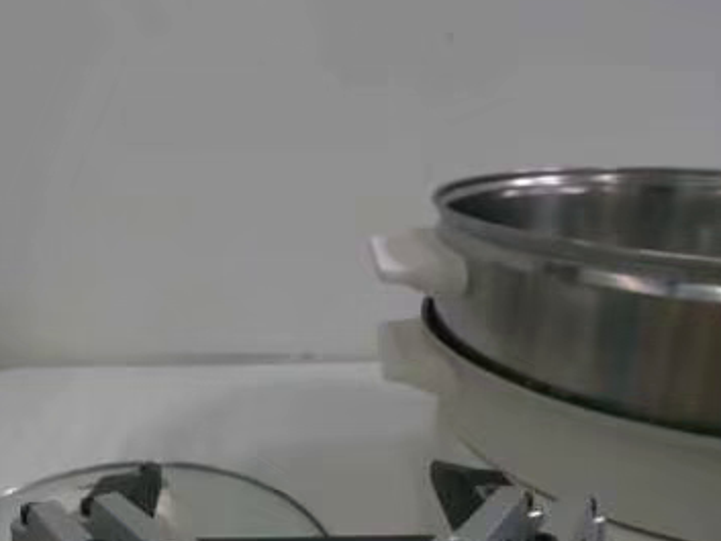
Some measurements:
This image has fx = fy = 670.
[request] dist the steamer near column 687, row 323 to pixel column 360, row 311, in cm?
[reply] 46 cm
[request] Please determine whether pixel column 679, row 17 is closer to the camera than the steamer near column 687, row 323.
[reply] No
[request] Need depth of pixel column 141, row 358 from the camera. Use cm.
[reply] 70 cm
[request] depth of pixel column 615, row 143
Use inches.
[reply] 28 in
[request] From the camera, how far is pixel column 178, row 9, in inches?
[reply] 24 in
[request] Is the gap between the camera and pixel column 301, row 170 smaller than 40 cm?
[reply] No
